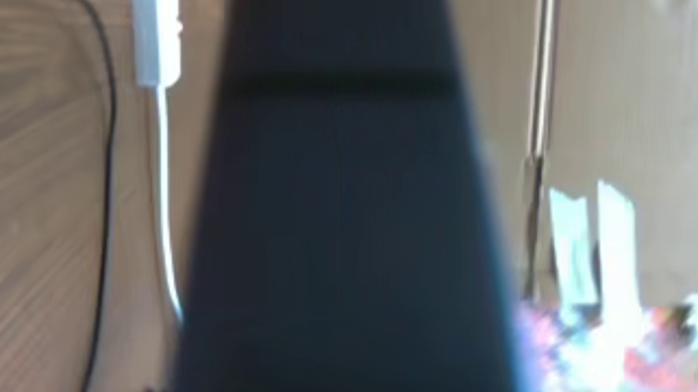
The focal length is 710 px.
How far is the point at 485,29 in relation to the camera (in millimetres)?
970

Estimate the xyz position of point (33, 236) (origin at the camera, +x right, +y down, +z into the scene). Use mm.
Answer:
(-189, 24, 420)

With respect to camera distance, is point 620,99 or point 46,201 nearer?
point 46,201

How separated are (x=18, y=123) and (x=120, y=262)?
7.90 inches

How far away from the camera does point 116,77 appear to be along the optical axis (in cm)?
54.5

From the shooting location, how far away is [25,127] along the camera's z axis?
0.403 metres

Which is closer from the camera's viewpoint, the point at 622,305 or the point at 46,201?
the point at 46,201

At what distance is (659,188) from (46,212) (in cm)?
87.3

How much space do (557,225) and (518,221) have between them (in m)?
0.058

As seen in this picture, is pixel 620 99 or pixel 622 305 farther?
pixel 622 305

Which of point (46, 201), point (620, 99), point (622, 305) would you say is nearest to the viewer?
point (46, 201)

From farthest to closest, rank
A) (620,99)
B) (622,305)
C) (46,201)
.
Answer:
(622,305)
(620,99)
(46,201)

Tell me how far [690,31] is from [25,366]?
91.9 cm

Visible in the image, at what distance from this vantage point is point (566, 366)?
1.122m

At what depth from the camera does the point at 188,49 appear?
74.4cm

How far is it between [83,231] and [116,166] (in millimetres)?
74

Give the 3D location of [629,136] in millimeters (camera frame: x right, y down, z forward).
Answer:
(399, -86, 1012)

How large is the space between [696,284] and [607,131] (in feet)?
0.907

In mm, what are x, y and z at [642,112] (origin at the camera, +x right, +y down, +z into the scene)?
(414, -119, 1001)

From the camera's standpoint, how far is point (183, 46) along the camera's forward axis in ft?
2.375

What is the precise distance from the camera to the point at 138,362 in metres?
0.625

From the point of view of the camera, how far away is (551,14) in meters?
0.964

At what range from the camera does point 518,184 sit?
103.4 centimetres
